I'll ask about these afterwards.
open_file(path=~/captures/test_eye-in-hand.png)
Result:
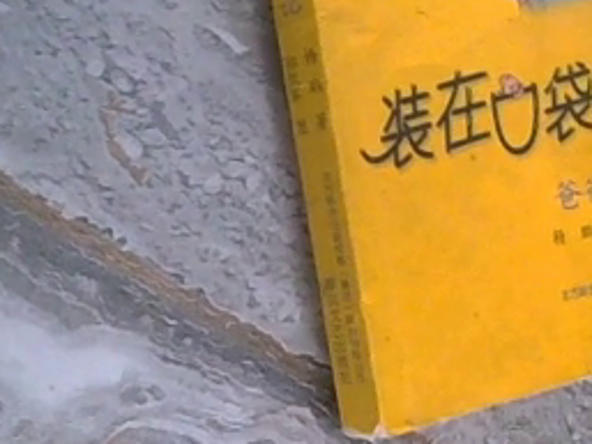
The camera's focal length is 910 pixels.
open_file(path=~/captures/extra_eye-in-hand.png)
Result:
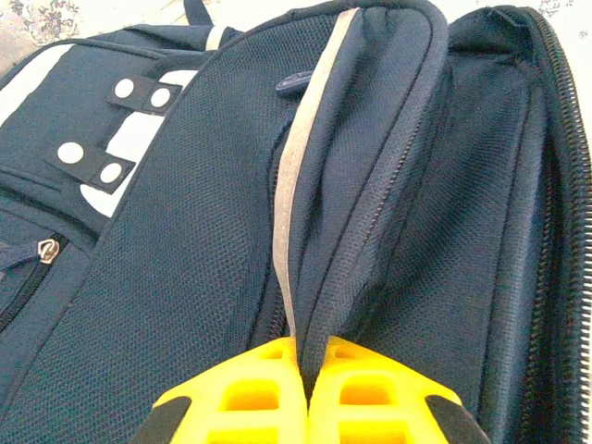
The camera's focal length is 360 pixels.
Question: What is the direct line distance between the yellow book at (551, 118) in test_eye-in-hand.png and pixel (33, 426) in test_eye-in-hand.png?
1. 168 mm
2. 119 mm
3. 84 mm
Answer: 2

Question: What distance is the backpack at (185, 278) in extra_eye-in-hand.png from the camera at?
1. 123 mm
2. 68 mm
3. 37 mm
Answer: 1

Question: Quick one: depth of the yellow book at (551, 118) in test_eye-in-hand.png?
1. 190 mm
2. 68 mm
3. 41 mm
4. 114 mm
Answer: 1

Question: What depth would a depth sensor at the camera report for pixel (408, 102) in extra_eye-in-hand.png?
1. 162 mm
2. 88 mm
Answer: 2

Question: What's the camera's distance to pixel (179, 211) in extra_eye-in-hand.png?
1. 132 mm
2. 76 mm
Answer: 1

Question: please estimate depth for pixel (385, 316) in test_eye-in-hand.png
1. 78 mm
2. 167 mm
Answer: 2

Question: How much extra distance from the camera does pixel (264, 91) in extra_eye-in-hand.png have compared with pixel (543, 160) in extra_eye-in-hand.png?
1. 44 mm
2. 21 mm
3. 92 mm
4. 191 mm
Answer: 1

